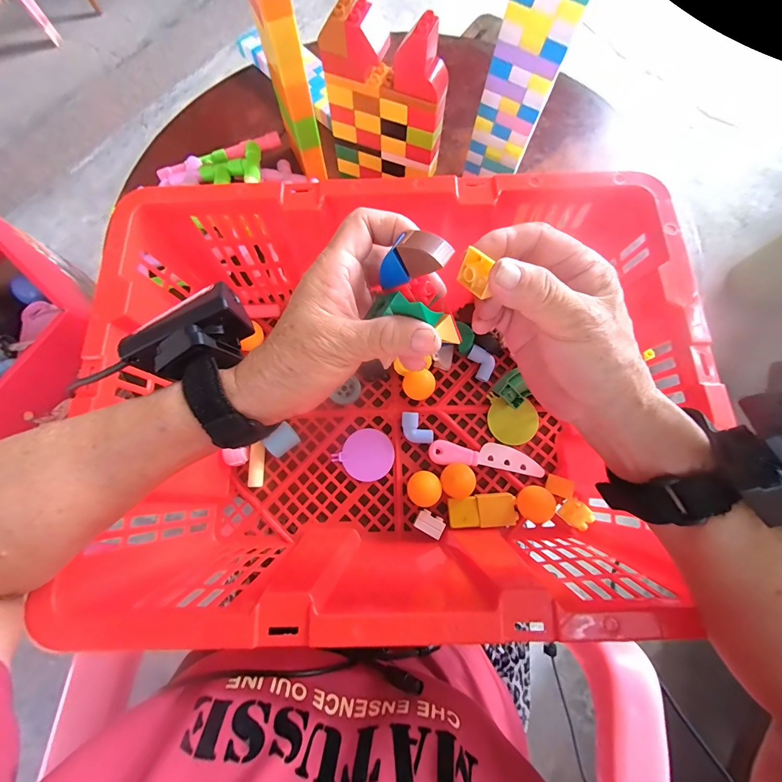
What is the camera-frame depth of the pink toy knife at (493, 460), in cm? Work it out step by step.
Edges: (428, 451), (541, 467)
True size across the view ≈ 13.1 cm
Apparent size = √((541 − 428)² + (467 − 451)²) = 114 px
Focal length ≈ 340 px
Depth = focal length × true size ÷ apparent size = 340 × 13.1 ÷ 114 = 39.1 cm
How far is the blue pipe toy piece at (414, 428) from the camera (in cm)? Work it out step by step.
Edges: (402, 431), (433, 431)
True size across the view ≈ 3.5 cm
Apparent size = 433 − 402 = 31 px
Depth = focal length × true size ÷ apparent size = 340 × 3.5 ÷ 31 = 38.4 cm
